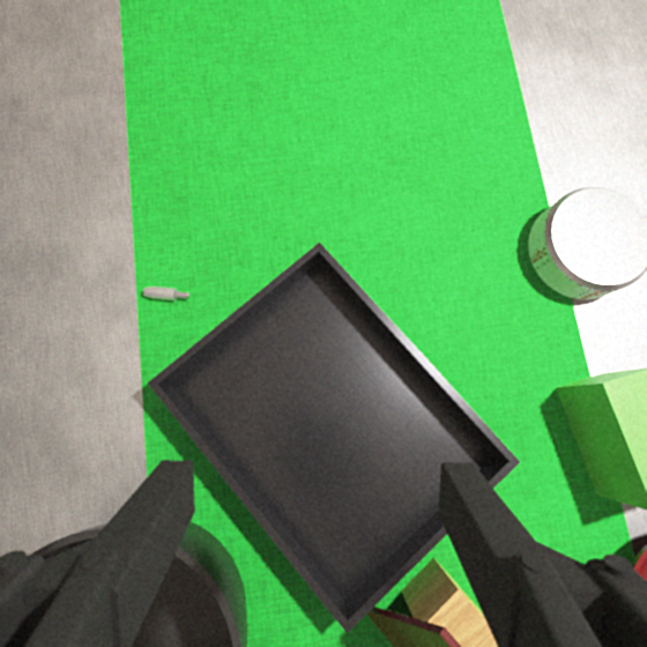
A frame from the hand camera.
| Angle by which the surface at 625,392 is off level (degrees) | 0 |
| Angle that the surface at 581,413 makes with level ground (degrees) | 90 |
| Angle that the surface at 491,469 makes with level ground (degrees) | 89 |
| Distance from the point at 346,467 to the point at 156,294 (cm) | 19.8 |
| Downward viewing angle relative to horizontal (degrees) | 79 |
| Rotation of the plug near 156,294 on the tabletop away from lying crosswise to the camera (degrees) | 5 |
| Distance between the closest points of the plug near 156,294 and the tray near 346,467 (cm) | 4.0 |
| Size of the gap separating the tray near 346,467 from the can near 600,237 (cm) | 12.3 |
